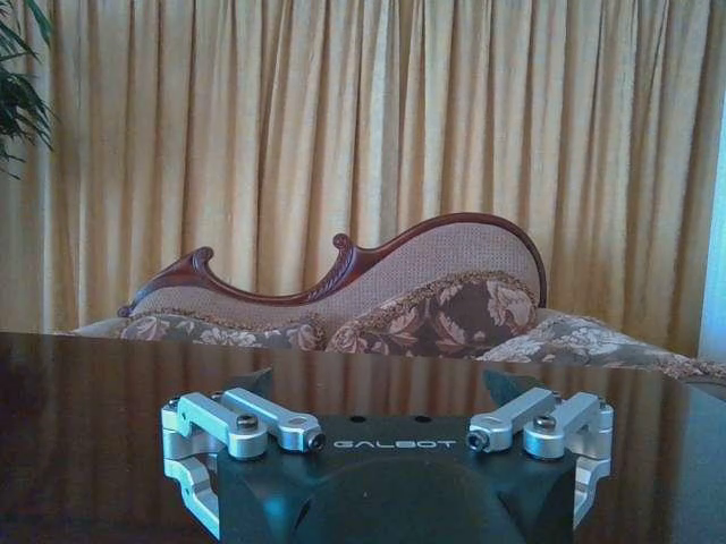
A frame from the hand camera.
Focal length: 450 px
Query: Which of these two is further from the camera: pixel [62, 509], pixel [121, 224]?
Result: Pixel [121, 224], I'd say.
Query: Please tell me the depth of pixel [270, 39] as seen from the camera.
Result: Pixel [270, 39] sits about 2.22 meters away.
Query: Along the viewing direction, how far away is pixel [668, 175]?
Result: The camera is 2.22 meters from pixel [668, 175].
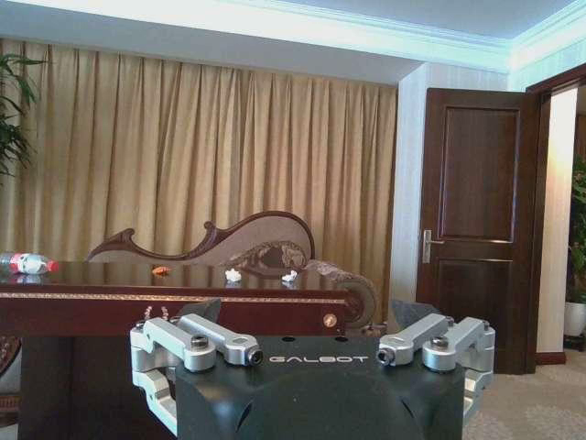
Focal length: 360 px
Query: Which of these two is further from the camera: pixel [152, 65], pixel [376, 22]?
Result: Pixel [152, 65], I'd say.
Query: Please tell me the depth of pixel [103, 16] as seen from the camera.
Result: Pixel [103, 16] sits about 2.28 meters away.
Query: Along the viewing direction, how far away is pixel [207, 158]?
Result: The camera is 3.15 meters from pixel [207, 158].
